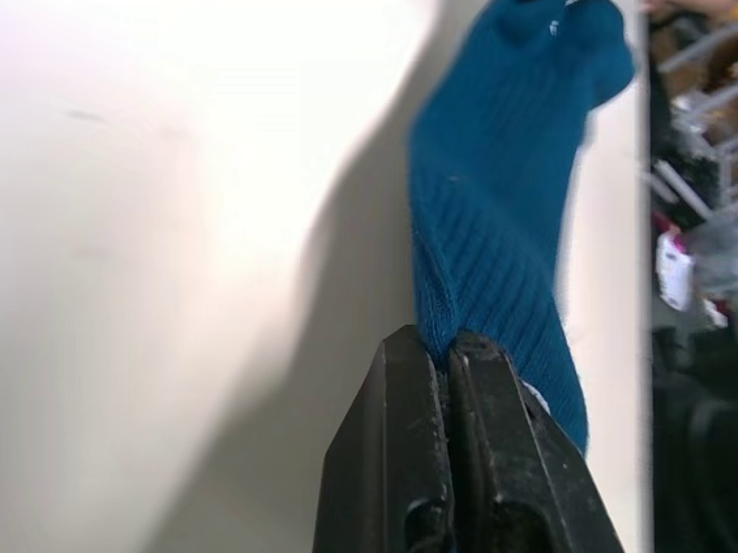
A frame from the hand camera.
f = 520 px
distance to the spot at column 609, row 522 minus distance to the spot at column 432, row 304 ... -3.4 centimetres.
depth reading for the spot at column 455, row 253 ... 10.3 centimetres.
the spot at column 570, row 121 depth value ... 16.7 centimetres.
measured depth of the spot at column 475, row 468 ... 6.2 centimetres.
